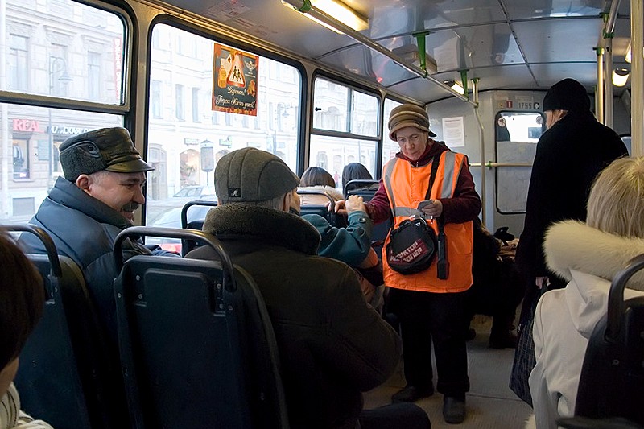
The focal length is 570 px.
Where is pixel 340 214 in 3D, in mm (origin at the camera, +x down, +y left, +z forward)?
(0, -94, 2932)

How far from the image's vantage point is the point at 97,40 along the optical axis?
279cm

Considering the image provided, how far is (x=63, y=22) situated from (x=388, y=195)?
1756 mm

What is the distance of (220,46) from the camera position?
3.57 m

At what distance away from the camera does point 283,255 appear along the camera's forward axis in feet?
4.69

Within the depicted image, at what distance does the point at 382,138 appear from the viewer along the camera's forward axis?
618 centimetres

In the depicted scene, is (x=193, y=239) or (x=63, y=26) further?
(x=63, y=26)

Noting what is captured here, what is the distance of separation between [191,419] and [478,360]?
8.94ft

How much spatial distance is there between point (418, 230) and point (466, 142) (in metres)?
4.74

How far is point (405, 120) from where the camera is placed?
2666 millimetres

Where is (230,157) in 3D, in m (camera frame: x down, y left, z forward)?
(-0.16, 0.26, 1.62)

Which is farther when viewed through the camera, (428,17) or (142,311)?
(428,17)

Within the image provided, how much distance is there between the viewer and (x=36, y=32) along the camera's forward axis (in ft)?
8.23

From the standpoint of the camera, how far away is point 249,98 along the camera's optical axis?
387cm

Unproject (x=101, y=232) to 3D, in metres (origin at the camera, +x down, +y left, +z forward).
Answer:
(0.05, 0.68, 1.75)

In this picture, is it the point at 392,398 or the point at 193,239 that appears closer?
the point at 193,239

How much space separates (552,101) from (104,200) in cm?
197

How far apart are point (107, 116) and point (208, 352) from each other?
1.89 metres

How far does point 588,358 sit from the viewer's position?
1149mm

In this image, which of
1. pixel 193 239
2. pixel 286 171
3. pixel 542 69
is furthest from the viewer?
pixel 542 69

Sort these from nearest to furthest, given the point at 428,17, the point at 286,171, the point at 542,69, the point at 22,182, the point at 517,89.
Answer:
the point at 286,171, the point at 22,182, the point at 428,17, the point at 542,69, the point at 517,89

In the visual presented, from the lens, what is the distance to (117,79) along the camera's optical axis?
9.46 ft

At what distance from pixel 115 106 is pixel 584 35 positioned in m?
3.52
